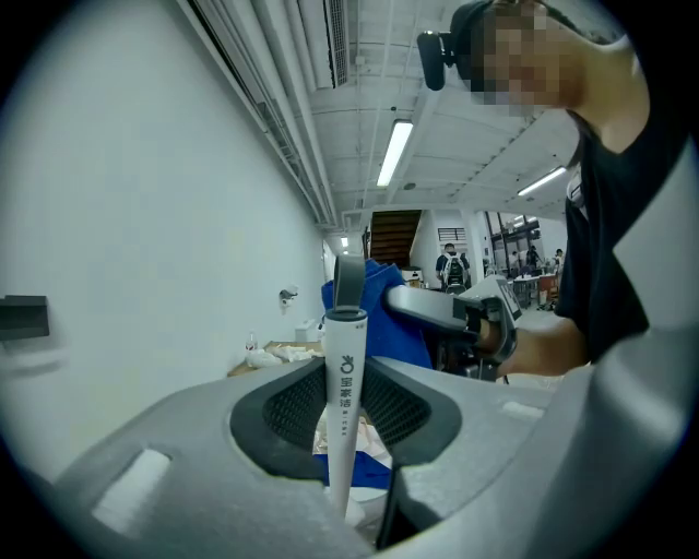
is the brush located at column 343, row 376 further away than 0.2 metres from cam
No.
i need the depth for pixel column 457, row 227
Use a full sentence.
Measured from the camera, pixel column 457, row 227 is 3.63 metres away.
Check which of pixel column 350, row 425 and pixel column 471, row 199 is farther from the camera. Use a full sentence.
In terms of distance to the camera, between pixel column 350, row 425 and pixel column 471, row 199 the larger belongs to pixel column 471, row 199.
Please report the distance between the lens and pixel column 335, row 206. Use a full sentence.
From the look of it, pixel column 335, row 206 is 3.51 metres from the camera.
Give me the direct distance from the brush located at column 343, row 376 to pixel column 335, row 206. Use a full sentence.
A straight line from the brush located at column 343, row 376 to pixel column 335, row 206 would be 3.78 metres long.
